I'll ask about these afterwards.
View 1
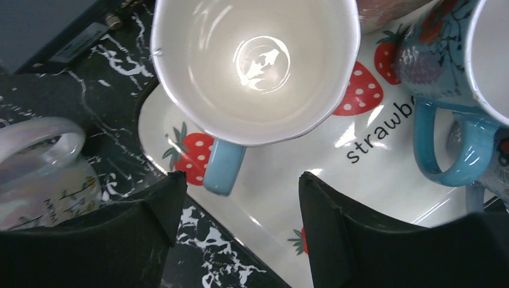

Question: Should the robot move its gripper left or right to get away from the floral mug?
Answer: right

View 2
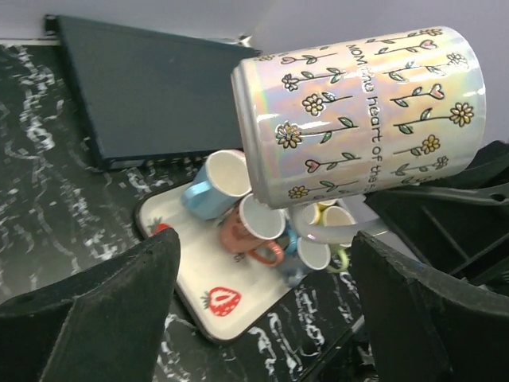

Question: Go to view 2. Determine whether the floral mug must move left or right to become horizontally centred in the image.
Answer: left

